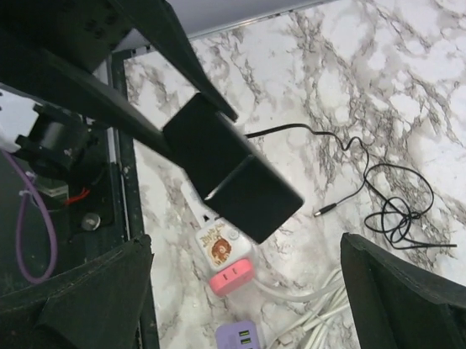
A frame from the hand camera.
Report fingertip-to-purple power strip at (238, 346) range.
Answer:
roughly 12.1 inches
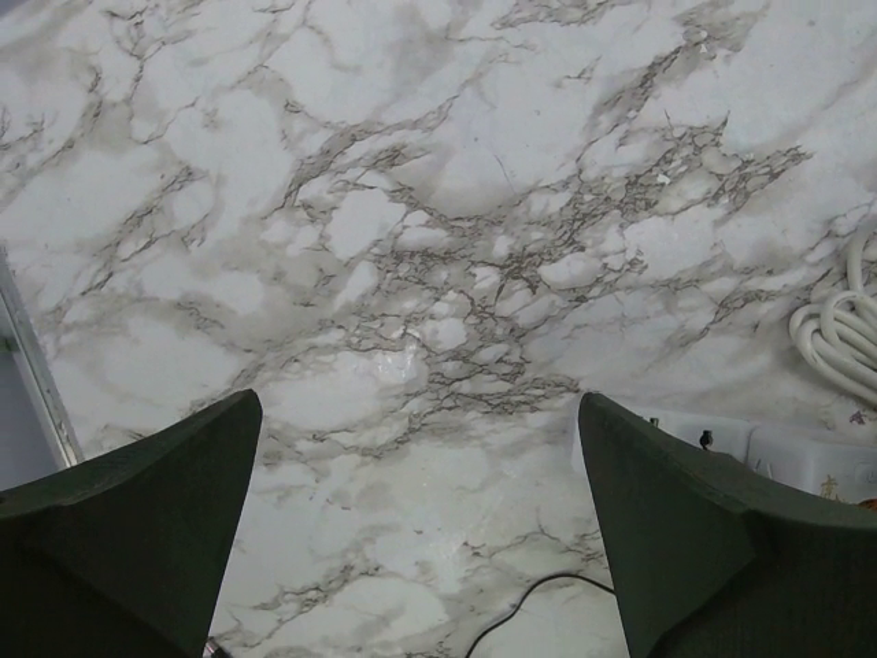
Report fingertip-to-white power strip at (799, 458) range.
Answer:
roughly 8.6 inches
